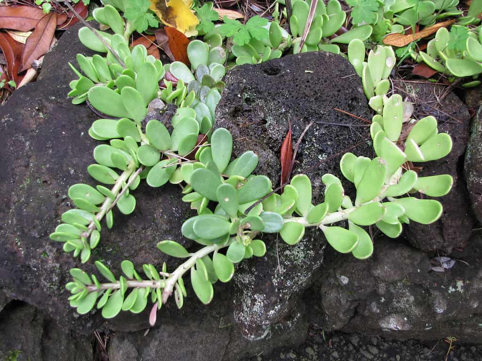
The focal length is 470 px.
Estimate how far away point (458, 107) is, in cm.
46.6
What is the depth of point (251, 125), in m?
0.437
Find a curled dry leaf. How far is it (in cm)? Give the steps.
Location: (414, 37)
Opposite edges: (383, 43), (454, 21)
Size in the image = √((454 - 383)² + (43 - 21)²) = 74 px
Physical size ≈ 8.2 cm
Distance = focal length × physical size / size in the image = 470 × 8.2 / 74 = 52.1 cm
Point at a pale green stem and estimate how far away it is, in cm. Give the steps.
Location: (109, 201)
Opposite edges: (84, 237), (135, 163)
Size in the image = √((135 - 84)² + (237 - 163)²) = 90 px
Physical size ≈ 7.8 cm
Distance = focal length × physical size / size in the image = 470 × 7.8 / 90 = 40.7 cm
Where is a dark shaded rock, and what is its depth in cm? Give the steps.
Location: (316, 158)
Opposite edges: (260, 337), (306, 54)
Size in the image = √((306 - 260)² + (337 - 54)²) = 287 px
Physical size ≈ 27.0 cm
Distance = focal length × physical size / size in the image = 470 × 27.0 / 287 = 44.2 cm
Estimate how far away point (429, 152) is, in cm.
41.3
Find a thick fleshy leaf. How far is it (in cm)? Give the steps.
Location: (393, 117)
Opposite edges: (392, 141), (395, 94)
Size in the image = √((395 - 392)² + (141 - 94)²) = 47 px
Physical size ≈ 4.3 cm
Distance = focal length × physical size / size in the image = 470 × 4.3 / 47 = 43.0 cm
